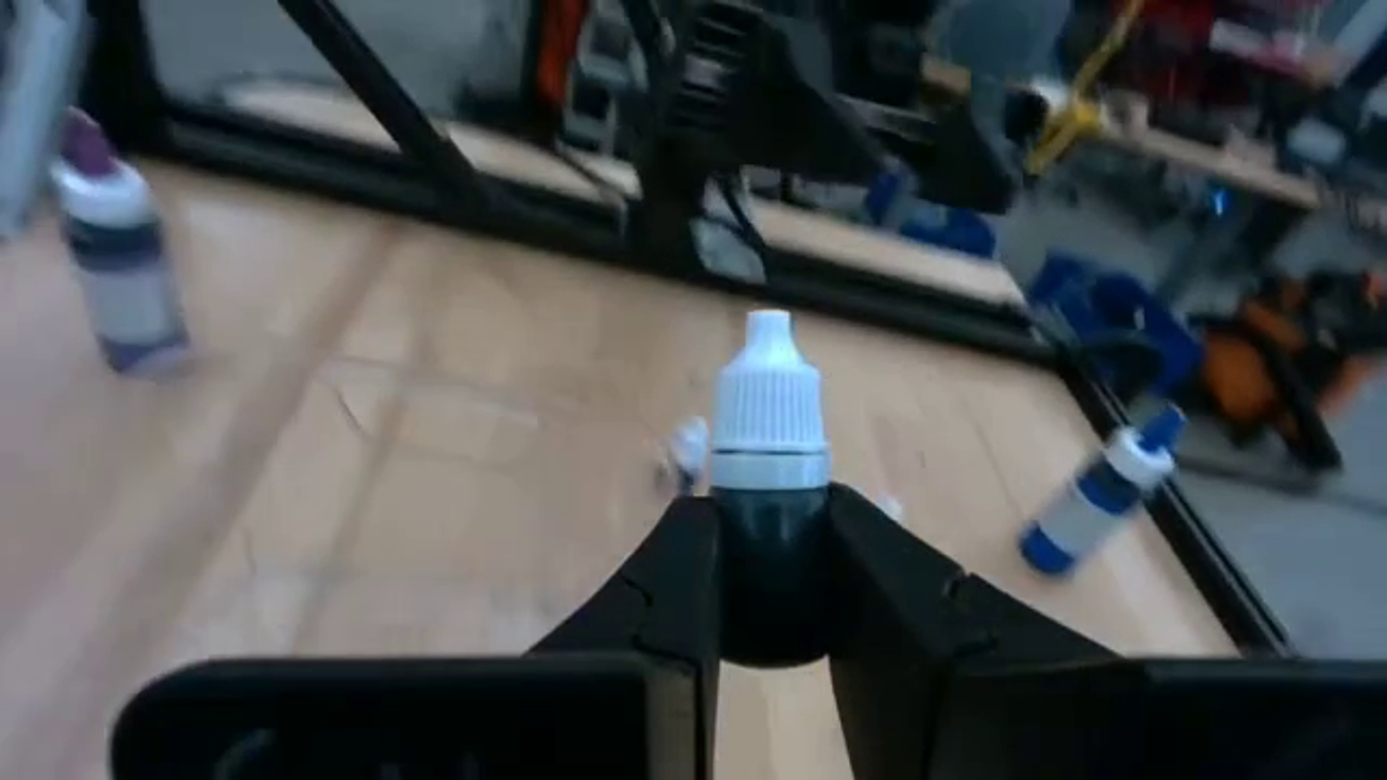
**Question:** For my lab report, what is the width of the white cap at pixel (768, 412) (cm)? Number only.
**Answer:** 1.6

